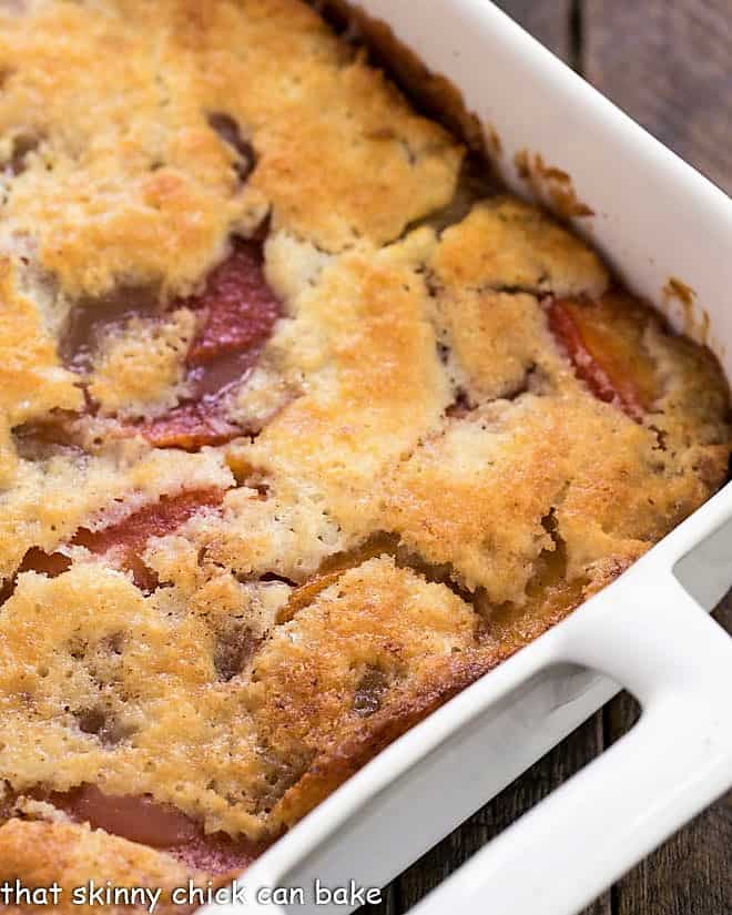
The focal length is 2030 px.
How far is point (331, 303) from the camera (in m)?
0.547
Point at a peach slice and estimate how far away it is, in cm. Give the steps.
Position in the image: (608, 349)
Opposite edges: (571, 298), (649, 408)
Apparent span = sqrt((649 - 571)**2 + (408 - 298)**2) = 135 px
Real span ~ 3.6 cm
Depth = focal length * real span / apparent span = 2030 * 3.6 / 135 = 54.1 cm
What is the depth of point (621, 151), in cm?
52.3
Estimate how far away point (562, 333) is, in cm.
54.6
